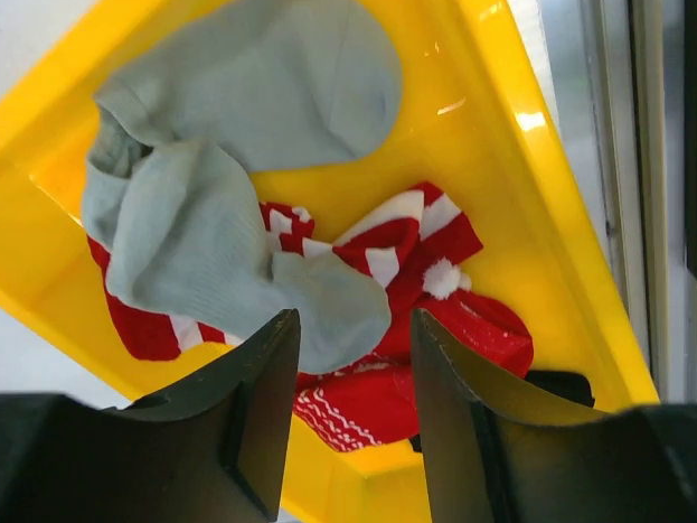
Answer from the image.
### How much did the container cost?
I can't tell the container's price from the photo.

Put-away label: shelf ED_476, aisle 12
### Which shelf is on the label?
The label gives shelf ED_476.

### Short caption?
Gripper over fabric items in a yellow bin

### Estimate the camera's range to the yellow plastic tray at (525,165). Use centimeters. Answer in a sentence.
The yellow plastic tray at (525,165) appears at a camera distance of 15.1 centimeters.

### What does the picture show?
Two dark gripper fingers reach over a yellow bin holding a grey sock-like item and red and white knitted fabric.

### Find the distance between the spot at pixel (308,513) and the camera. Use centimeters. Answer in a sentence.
Measured from the camera, the spot at pixel (308,513) is 31.6 centimeters away.

